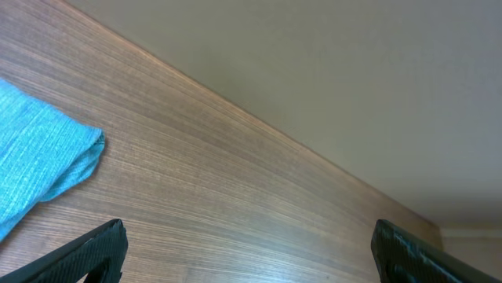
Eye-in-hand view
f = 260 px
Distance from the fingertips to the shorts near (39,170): 245 mm.
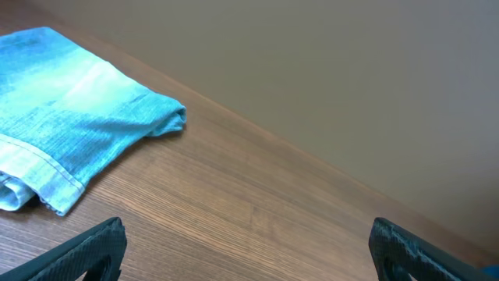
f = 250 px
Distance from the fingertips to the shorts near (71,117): 273 mm.
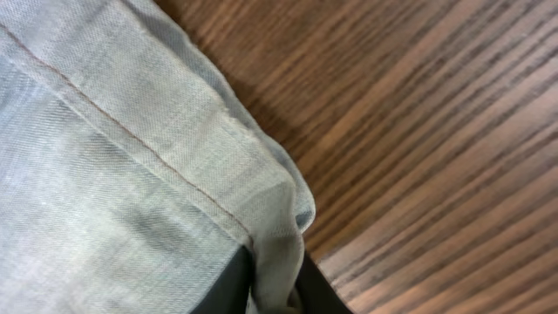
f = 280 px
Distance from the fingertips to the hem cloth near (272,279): 19 mm.
